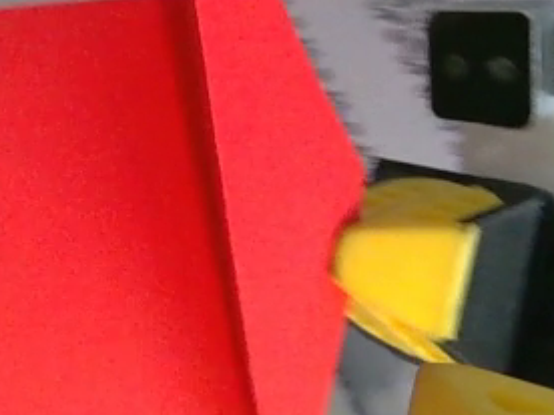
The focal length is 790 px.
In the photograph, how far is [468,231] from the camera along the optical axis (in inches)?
9.00

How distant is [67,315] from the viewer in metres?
0.206

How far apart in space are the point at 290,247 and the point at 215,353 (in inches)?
1.40

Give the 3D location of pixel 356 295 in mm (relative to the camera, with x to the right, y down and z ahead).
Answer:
(21, 24, 231)

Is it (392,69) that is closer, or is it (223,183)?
(223,183)

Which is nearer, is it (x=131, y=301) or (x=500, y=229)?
(x=131, y=301)

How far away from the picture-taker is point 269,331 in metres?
0.218

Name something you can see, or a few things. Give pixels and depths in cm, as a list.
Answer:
- red paper (115,247): 20.7 cm

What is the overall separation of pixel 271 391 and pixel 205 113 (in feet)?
0.266

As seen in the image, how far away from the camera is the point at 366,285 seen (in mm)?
229

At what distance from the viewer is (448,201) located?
0.253 m

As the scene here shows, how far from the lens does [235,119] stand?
19.3cm

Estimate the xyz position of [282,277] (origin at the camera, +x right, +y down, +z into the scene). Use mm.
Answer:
(1, 18, 217)

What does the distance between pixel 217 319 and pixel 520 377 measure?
0.107m

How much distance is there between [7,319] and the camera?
0.201m

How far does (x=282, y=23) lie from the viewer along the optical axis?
19.5cm

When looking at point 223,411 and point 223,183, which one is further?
point 223,411

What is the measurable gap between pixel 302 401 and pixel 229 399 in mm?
22
